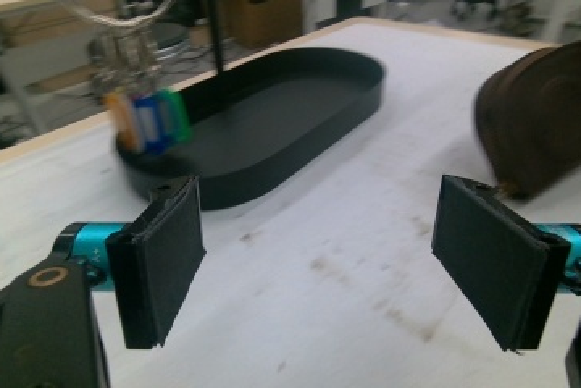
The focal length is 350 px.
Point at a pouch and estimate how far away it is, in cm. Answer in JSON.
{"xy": [551, 113], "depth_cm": 23.0}
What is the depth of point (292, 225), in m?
0.238
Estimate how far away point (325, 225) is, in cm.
23.6
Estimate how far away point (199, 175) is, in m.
0.287
